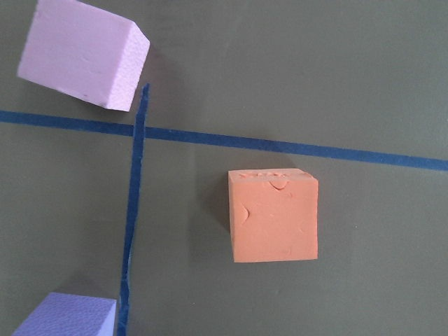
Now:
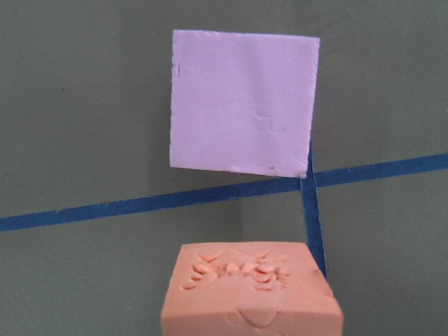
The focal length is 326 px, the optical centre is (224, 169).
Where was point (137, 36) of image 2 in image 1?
out of view
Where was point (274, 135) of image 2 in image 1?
[91, 74]
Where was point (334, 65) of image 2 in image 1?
[175, 54]
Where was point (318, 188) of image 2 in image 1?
[145, 138]
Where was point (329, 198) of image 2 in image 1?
[152, 148]
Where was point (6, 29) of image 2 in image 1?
out of view
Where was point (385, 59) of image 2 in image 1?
[209, 60]
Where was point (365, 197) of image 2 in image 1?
[177, 154]
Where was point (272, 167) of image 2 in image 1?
[86, 95]
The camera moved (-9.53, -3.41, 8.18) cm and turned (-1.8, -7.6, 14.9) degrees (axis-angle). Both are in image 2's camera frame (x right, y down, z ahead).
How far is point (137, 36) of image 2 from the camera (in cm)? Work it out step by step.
Match in image 1: out of view, so can't triangulate
Depth ~ 19.7 cm
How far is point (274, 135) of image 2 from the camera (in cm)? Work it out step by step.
Match in image 1: (91, 74)
Lens distortion: small
Corrected for the turn = (91, 74) rotated by (1.8, 7.6, -14.9) degrees = (118, 98)
Parallax in x = 118 - 274 = -156 px
Pixels from centre = 118 - 224 = -106 px
Depth = (focal length * move right - pixels from centre * move ahead) / parallax = (326 * (-9.53) - (-106) * 8.18) / (-156) = (-3106.78 - (-867.08)) / (-156) = -2239.7 / (-156) = 14.4 cm
